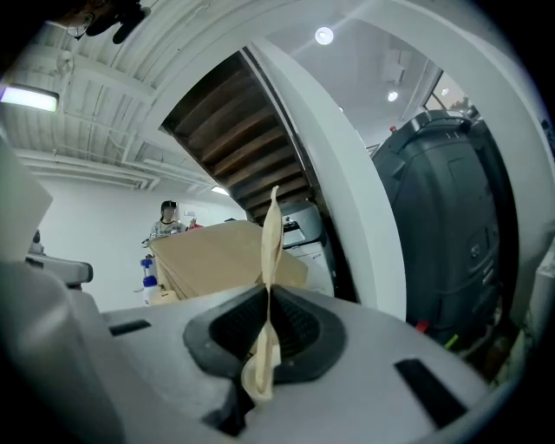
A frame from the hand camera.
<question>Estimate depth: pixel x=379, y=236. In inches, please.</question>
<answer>about 11.3 in</answer>
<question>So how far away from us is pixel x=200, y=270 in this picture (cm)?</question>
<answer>about 26.8 cm</answer>
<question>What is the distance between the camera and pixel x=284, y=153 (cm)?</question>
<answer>about 159.1 cm</answer>
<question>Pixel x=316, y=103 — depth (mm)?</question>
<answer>about 356 mm</answer>
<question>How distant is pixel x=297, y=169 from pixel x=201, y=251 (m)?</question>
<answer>about 1.738 m</answer>
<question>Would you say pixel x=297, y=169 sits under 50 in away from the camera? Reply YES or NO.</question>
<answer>NO</answer>
